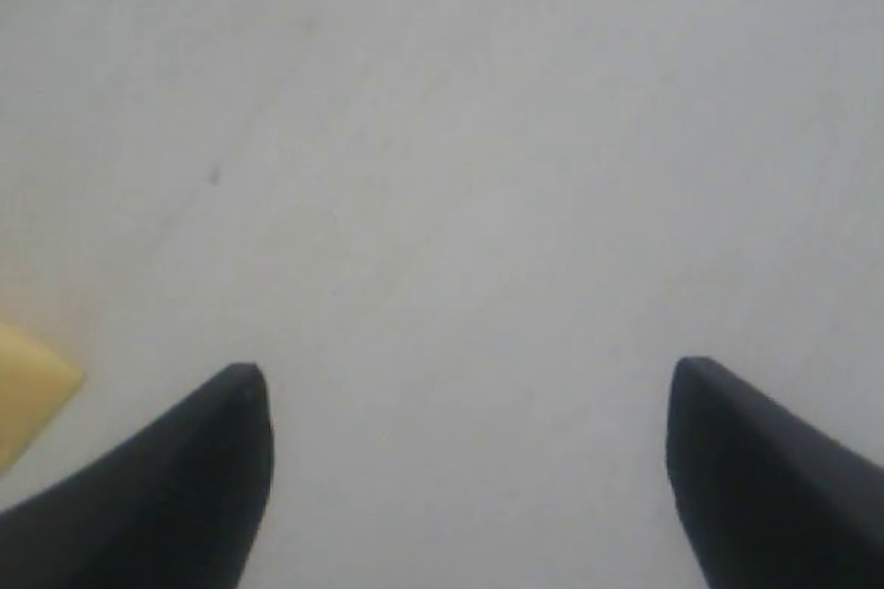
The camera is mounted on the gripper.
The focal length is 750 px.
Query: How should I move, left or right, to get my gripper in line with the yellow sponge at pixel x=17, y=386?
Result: Left.
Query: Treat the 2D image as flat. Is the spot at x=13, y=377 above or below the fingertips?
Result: Above.
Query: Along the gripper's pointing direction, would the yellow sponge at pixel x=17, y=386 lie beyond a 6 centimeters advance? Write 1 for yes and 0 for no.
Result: 0
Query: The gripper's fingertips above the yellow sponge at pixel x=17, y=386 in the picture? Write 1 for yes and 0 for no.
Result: 0.
